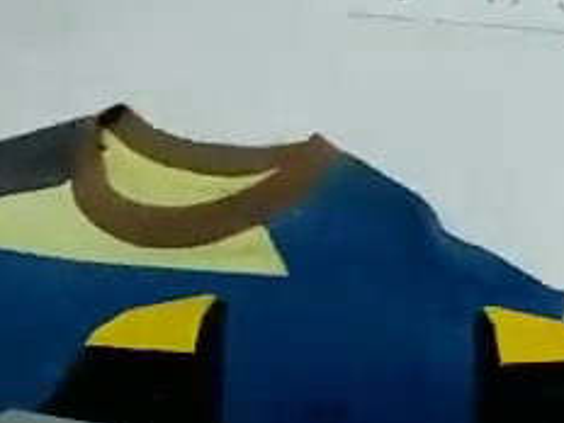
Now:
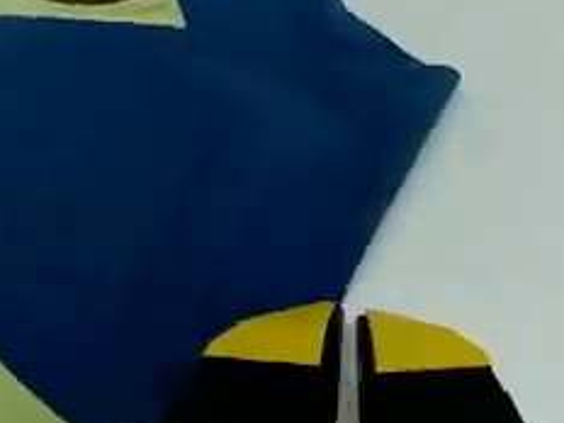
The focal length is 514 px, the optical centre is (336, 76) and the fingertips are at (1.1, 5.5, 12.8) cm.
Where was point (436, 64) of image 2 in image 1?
[552, 289]
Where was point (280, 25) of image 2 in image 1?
[384, 263]
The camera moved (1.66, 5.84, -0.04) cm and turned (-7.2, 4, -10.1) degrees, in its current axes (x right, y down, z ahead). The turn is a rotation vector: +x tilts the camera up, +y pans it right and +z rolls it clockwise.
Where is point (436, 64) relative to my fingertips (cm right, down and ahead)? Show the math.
In image 1: (552, 289)
Lens distortion: too large to triangulate
Estimated depth ≈ 16.9 cm
Right of the camera = (x − centre x) × depth ÷ focal length = (436 − 336) × 16.9 ÷ 514 = 3.3 cm
Down from the camera = (y − centre y) × depth ÷ focal length = (64 − 76) × 16.9 ÷ 514 = -0.4 cm
Offset = (right, down, depth) − fingertips = (3.3, -0.4, 16.9) − (1.1, 5.5, 12.8) = (2.2, -5.9, 4.1) cm
If I closed now, would that point be between the fingertips? no
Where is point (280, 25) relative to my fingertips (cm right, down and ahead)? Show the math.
In image 1: (384, 263)
Lens distortion: small
Corrected for the turn = (384, 263) rotated by (7.2, -4, 10.1) degrees = (320, 195)
Disparity in y = 195 − 25 = 170 px
Pixels from centre = 195 − 76 = 119 px
Depth = (focal length × move down − pixels from centre × move ahead) ÷ disparity = (514 × 5.84 − 119 × (-0.04)) ÷ 170 = (3001.76 − (-4.76)) ÷ 170 = 3006.52 ÷ 170 = 17.7 cm
Right of the camera = (x − centre x) × depth ÷ focal length = (280 − 336) × 17.7 ÷ 514 = -1.9 cm
Down from the camera = (y − centre y) × depth ÷ focal length = (25 − 76) × 17.7 ÷ 514 = -1.8 cm
Offset = (right, down, depth) − fingertips = (-1.9, -1.8, 17.7) − (1.1, 5.5, 12.8) = (-3.0, -7.3, 4.9) cm
If I closed now, would that point be between the fingertips? no
